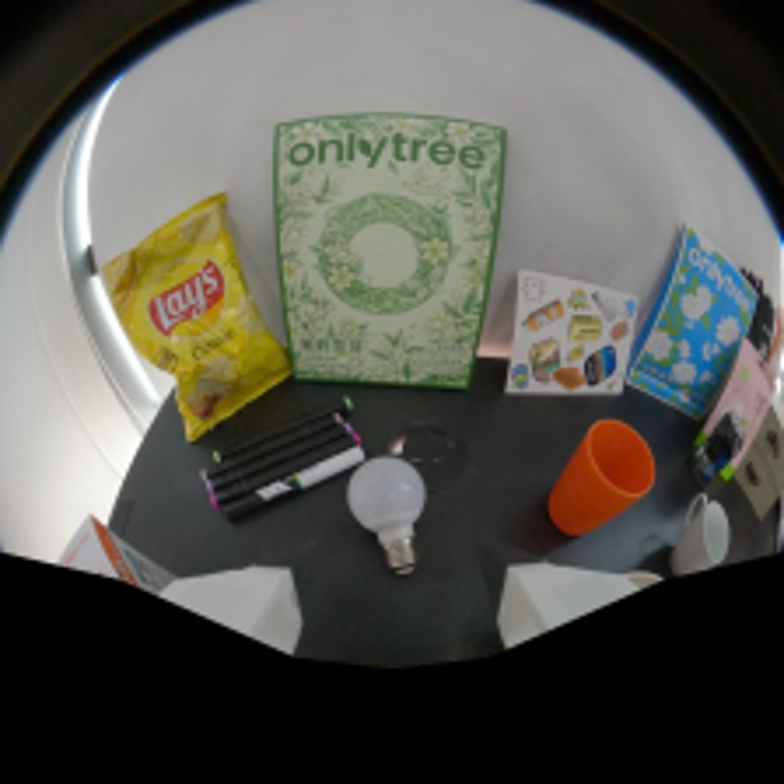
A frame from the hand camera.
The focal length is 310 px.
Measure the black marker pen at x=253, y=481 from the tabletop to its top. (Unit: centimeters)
2
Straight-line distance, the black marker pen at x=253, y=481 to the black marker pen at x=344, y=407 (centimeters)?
12
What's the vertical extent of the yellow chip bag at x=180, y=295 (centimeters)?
21
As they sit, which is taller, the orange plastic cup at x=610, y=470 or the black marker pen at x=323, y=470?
orange plastic cup
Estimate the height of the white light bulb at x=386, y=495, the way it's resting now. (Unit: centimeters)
6
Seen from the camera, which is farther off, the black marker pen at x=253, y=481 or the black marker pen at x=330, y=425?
black marker pen at x=330, y=425
